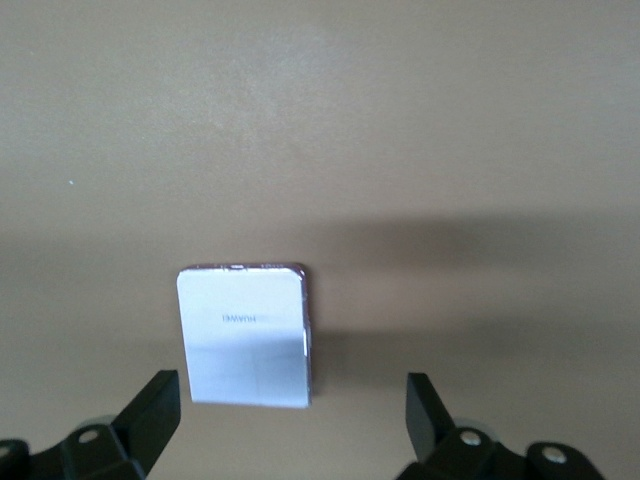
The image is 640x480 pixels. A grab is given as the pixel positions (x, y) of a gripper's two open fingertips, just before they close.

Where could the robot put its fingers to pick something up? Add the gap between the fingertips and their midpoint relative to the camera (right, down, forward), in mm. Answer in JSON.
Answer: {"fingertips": [[179, 327], [326, 329]], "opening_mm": 90, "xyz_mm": [-42, 52, 231]}

